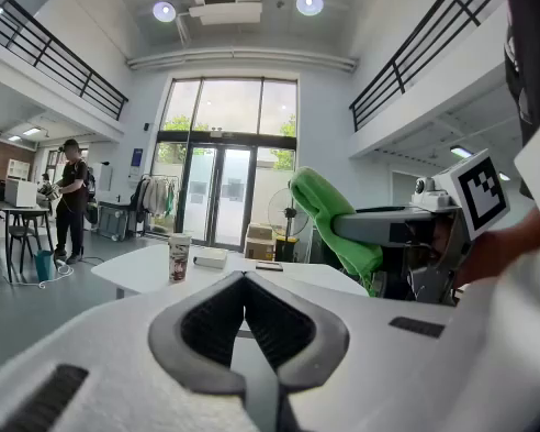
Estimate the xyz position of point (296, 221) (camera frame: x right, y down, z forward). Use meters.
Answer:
(0.457, 0.097, 2.848)

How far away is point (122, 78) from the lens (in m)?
2.445

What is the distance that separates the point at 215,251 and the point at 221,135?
3383mm

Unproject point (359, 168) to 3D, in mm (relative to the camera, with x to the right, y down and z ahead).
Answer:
(2081, -1020, 3554)

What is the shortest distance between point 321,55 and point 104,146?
621.0 cm

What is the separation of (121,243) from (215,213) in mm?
2143

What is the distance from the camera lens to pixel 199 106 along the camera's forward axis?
345.0 centimetres

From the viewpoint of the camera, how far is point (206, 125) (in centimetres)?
349.4

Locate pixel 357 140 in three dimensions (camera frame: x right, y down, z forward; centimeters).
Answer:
(194.1, -156.4, 321.8)

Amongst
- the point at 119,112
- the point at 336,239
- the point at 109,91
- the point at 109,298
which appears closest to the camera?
the point at 336,239

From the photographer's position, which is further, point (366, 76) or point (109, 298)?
point (366, 76)

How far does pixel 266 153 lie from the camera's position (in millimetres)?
3665

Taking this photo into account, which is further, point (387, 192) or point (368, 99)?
point (387, 192)

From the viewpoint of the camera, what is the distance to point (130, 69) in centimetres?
255.9

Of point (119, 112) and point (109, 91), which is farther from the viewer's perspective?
point (119, 112)

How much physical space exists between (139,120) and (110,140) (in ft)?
3.127

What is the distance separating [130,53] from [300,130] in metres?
5.310

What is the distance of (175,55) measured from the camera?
256.0 centimetres

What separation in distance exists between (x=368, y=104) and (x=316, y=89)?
1322 millimetres

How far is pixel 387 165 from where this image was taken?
11.831 ft

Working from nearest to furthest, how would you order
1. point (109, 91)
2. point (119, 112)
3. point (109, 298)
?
1. point (109, 298)
2. point (109, 91)
3. point (119, 112)

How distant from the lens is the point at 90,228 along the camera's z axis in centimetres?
253.5

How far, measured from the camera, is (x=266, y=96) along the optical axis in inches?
140.60
